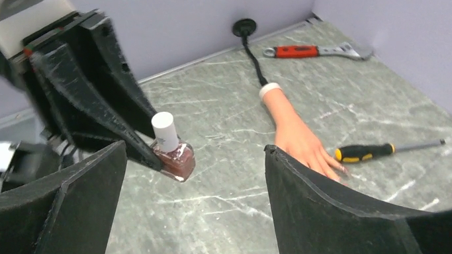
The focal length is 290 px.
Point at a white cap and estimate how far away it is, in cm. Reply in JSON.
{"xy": [163, 120], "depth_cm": 20.9}
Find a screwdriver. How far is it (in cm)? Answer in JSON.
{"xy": [355, 153], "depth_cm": 50.2}
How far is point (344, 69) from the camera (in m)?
0.672
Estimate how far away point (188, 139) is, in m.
0.595
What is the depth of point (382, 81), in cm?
63.4
